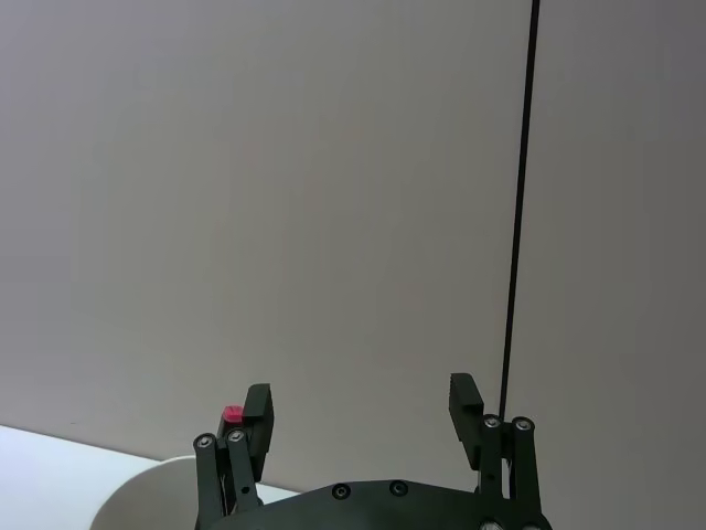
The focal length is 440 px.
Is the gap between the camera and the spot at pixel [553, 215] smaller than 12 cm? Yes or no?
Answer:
no
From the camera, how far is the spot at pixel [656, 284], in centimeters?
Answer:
approx. 25.0 cm
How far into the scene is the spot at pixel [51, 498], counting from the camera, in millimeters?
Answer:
approx. 400 mm
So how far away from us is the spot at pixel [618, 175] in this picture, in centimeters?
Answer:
approx. 23.7 cm
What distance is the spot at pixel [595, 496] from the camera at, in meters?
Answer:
approx. 0.311 m
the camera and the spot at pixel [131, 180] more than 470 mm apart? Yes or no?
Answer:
no
